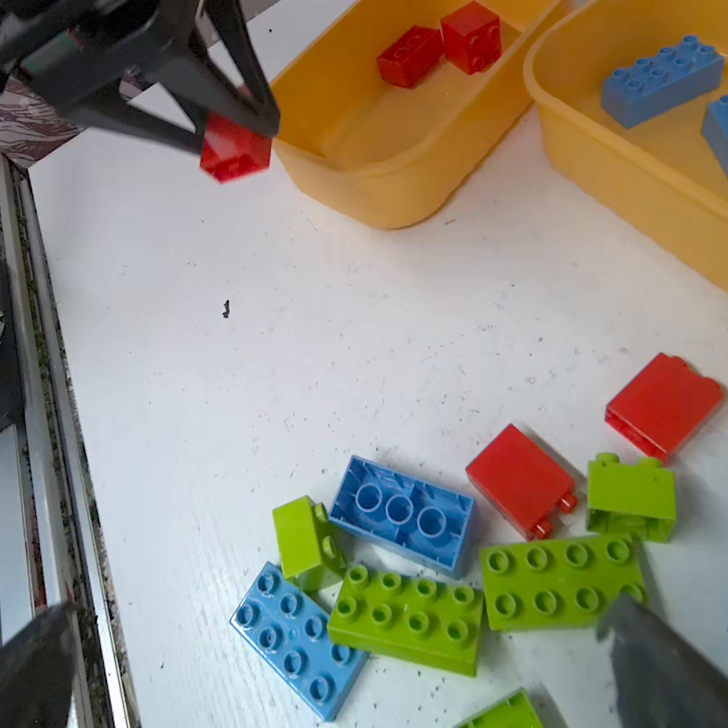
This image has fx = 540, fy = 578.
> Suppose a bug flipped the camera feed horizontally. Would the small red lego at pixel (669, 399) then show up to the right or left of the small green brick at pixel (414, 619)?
left
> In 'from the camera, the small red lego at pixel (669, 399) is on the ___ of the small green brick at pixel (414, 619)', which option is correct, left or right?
right
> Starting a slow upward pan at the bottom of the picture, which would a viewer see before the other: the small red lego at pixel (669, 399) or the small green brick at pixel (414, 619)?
the small green brick
